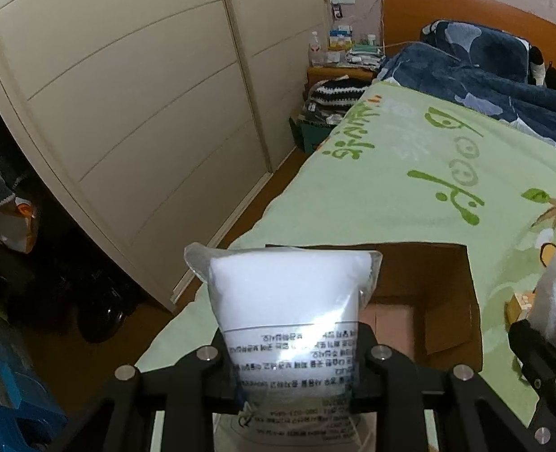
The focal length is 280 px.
So how far away from us is the spot at [477, 218] in this picture?
[A] 45.8 cm
[B] 87.9 cm
[C] 168.8 cm
A
Is it the spot at [434, 33] or the spot at [456, 312] that's farther from the camera?
[A] the spot at [456, 312]
[B] the spot at [434, 33]
B
dist the spot at [456, 312] to the spot at [434, 33]?
[A] 154.4 cm
[B] 312.9 cm
[C] 445.3 cm
[D] 219.8 cm
A
Now determine: the spot at [347, 329] or the spot at [120, 223], which is farther from the camera?
[A] the spot at [120, 223]
[B] the spot at [347, 329]
A
the depth at the spot at [275, 130]?
[A] 246.0 cm
[B] 79.2 cm
[C] 139.6 cm
[D] 45.0 cm
C
Tell me the distance between the camera and the spot at [339, 18].
[A] 140.1 cm
[B] 271.3 cm
A
